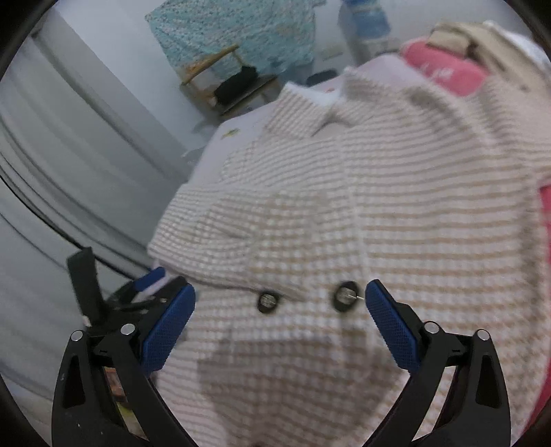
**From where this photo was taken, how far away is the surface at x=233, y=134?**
The surface at x=233, y=134 sits about 51.2 centimeters away.

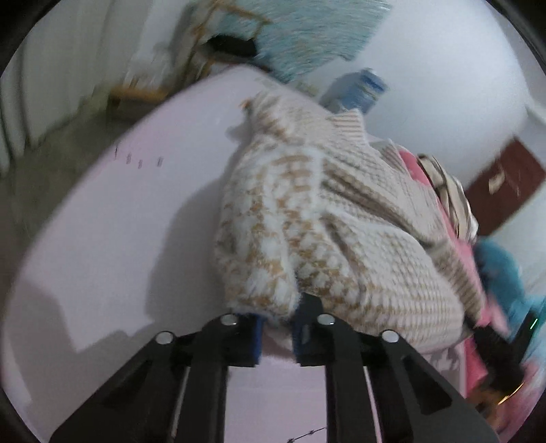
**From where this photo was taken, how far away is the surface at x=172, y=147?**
The surface at x=172, y=147 sits about 18.1 centimeters away.

